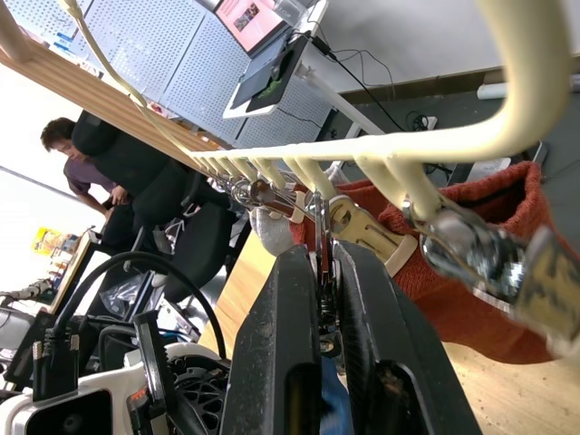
Camera-to-surface at (233, 14) range (cm)? Round it. Answer in a sentence.
Answer:
In this image, the depth of the surface at (233, 14) is roughly 140 cm.
The surface at (161, 368) further away than the surface at (475, 372)? Answer yes or no.
Answer:
No
Would you say the surface at (125, 389) sits under 40 cm away from the camera? Answer yes or no.
Answer:
Yes
If I'm looking through this camera, how far away is the surface at (303, 260) (cm)? Round it. Answer in a sentence.
Answer:
Measured from the camera, the surface at (303, 260) is 8 cm away.
